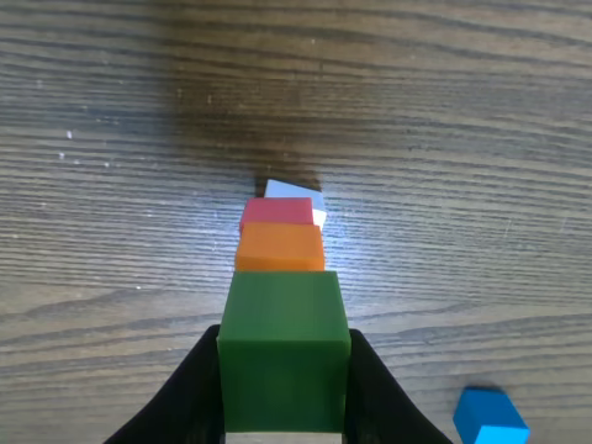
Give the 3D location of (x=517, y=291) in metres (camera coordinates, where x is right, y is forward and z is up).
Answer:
(0.113, 0.210, -0.036)

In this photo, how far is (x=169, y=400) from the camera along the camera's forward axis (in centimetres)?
6.8

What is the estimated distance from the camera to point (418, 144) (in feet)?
0.595

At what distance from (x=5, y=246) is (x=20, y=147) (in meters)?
0.053

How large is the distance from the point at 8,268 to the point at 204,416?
0.590 feet

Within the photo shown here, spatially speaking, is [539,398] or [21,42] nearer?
[21,42]

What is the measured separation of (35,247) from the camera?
0.196 metres

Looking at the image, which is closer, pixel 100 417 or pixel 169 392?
pixel 169 392

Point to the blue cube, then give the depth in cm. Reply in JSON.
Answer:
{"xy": [491, 417], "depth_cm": 21.7}

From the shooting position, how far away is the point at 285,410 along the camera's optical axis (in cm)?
8.4

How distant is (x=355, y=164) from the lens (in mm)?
184

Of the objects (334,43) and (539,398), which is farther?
(539,398)

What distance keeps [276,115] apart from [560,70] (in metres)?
0.119

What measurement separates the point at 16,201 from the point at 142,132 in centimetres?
7.3

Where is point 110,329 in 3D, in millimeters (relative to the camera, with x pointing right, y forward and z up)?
(-101, 215, -59)

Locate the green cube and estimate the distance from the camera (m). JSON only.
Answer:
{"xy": [284, 323], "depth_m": 0.084}

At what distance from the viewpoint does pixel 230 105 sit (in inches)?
6.83

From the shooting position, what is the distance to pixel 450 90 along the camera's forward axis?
0.173 m

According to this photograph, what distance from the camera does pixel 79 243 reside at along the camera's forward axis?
0.643ft
